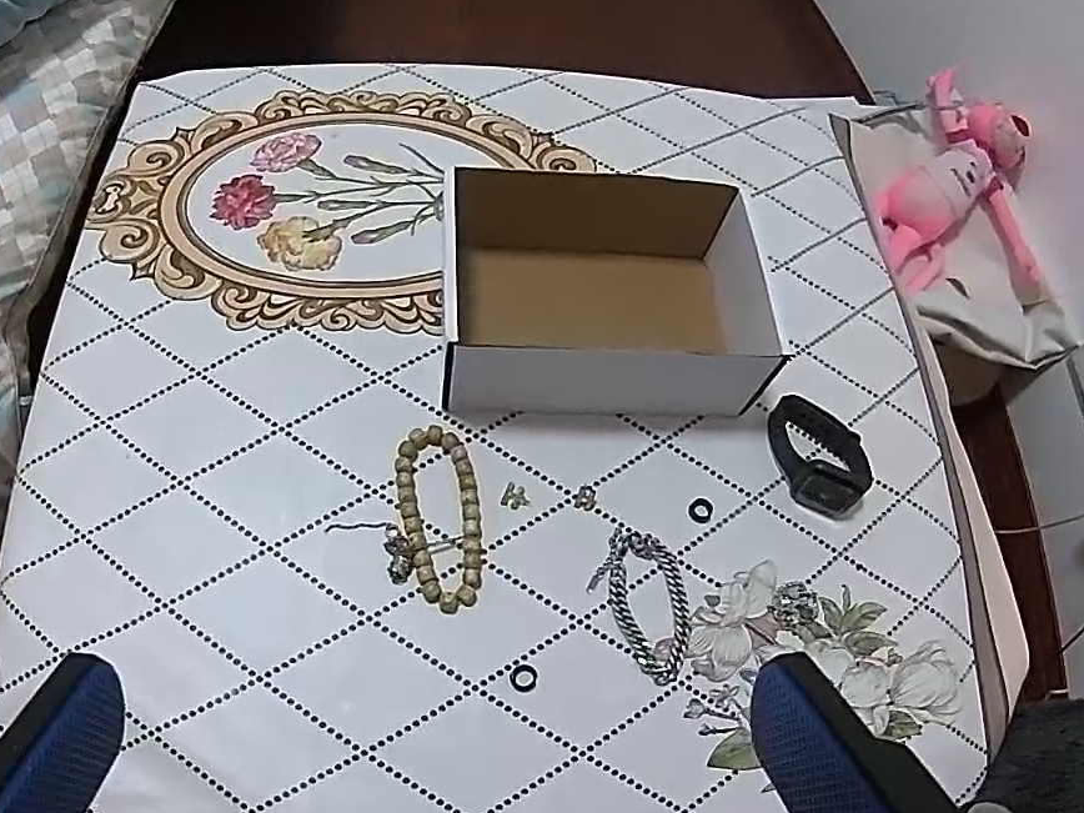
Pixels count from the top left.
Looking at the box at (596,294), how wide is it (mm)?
Approximately 189 millimetres
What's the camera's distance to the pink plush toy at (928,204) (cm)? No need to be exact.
Approximately 79 centimetres
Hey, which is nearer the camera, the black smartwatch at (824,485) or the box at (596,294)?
The black smartwatch
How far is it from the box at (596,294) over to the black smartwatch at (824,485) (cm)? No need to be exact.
Approximately 18 centimetres
